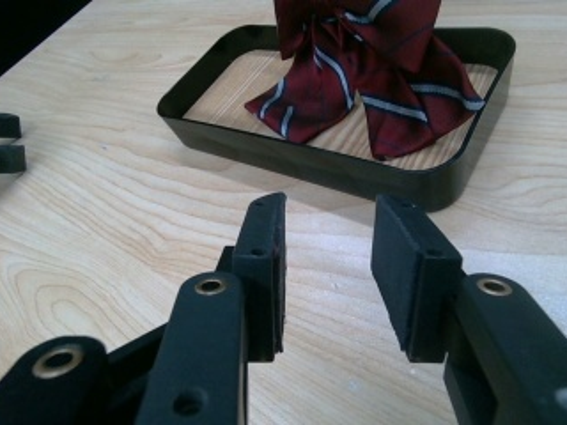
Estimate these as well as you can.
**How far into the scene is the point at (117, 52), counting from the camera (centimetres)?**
approximately 42.9 centimetres

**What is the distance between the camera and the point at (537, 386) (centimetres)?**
approximately 4.7 centimetres

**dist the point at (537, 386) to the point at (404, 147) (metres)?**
approximately 0.149 metres

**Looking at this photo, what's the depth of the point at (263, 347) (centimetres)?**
approximately 7.9 centimetres

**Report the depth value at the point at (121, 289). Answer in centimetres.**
approximately 21.7 centimetres

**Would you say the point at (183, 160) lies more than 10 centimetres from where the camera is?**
yes

